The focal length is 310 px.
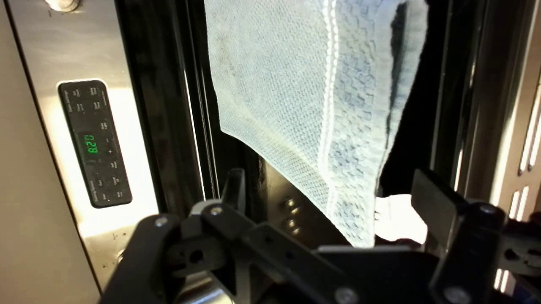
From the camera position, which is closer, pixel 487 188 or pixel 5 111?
pixel 487 188

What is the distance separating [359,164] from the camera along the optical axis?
218 mm

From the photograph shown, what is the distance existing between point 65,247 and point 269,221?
0.46 m

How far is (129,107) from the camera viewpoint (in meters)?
0.57

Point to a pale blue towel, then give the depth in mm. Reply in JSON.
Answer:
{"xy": [287, 88], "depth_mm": 296}

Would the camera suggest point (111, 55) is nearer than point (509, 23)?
No

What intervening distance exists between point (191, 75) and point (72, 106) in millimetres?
223

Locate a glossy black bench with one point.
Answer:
(410, 164)

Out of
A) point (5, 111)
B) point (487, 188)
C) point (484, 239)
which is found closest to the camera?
point (484, 239)

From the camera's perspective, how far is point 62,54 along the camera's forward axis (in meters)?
0.52

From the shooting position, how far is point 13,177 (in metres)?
0.60

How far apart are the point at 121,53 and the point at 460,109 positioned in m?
0.54

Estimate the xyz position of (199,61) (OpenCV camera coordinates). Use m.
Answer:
(-0.149, -0.187, 0.632)

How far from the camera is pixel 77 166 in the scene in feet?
1.90

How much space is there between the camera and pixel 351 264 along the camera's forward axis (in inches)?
3.56

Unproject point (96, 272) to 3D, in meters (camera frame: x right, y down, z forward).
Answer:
(-0.367, 0.251, 0.650)

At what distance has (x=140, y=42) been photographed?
1.907 feet

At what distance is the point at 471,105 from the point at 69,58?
23.09 inches

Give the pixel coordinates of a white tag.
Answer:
(399, 219)

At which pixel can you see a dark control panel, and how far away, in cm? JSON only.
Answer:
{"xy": [99, 127], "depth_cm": 56.9}

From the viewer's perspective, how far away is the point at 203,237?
112 millimetres
